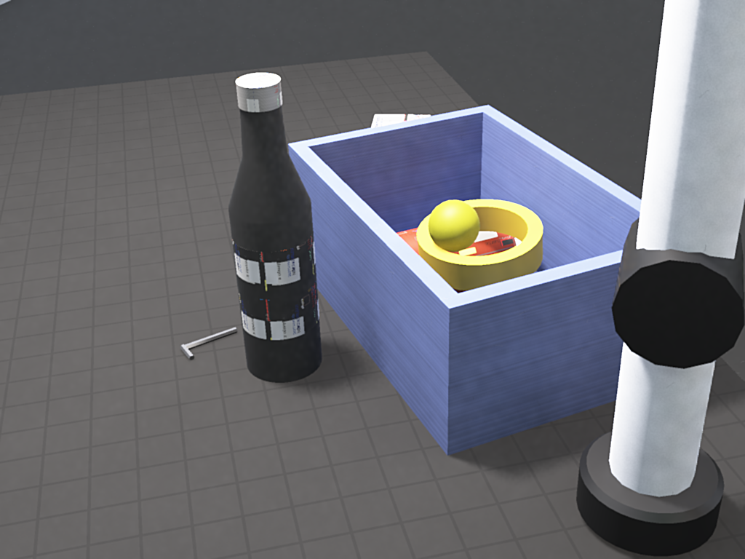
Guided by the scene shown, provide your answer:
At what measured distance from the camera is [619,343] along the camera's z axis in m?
0.68

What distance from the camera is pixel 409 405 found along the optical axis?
71.2 cm

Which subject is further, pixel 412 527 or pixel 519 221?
pixel 519 221

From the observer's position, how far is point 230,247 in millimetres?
935

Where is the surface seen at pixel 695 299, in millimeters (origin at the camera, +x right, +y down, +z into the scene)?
(165, 10, 492)

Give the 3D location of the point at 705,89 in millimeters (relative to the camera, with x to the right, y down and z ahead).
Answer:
(155, -89, 449)

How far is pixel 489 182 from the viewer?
0.91 meters

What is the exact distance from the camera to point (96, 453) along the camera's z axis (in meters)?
0.68

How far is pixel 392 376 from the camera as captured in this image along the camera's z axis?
0.73 metres

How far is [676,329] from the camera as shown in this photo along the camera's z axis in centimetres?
50.4

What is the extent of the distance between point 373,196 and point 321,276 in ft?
0.32

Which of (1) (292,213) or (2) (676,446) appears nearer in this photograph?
(2) (676,446)

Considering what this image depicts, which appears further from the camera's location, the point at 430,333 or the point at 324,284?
the point at 324,284

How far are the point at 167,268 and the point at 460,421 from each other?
0.37 metres

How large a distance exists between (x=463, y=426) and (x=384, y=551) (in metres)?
0.11

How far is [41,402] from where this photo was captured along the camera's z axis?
73.1 cm

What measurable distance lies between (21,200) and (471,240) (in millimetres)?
551
